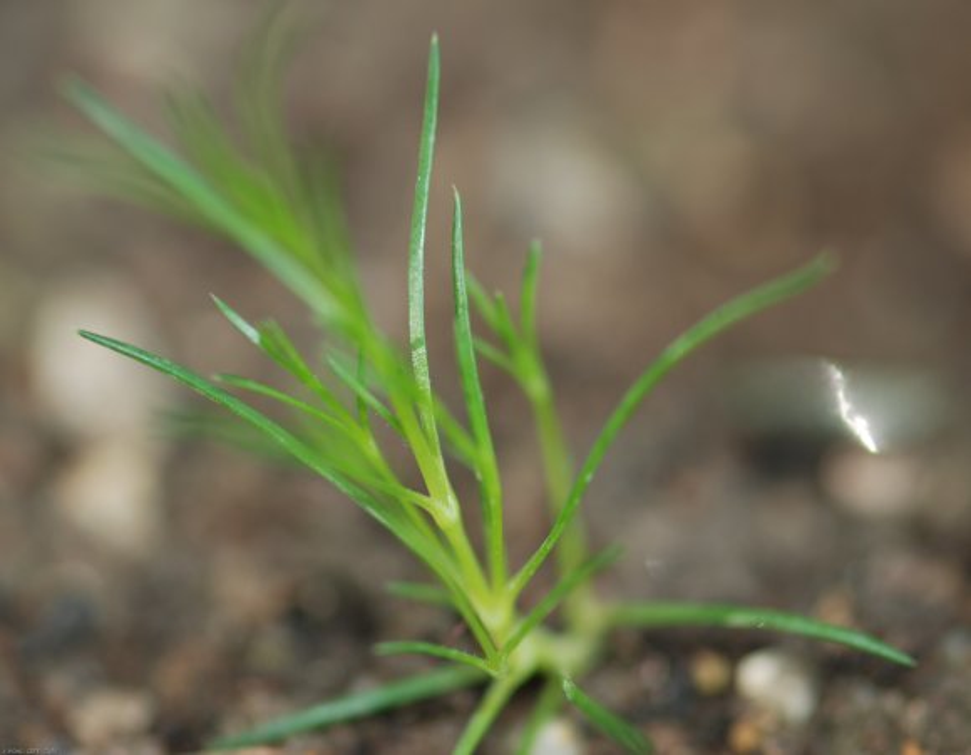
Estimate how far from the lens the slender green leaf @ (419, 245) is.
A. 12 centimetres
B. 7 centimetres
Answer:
B
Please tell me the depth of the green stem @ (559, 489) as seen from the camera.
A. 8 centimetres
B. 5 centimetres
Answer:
A
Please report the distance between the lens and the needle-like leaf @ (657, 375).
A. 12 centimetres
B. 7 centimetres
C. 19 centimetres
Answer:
B
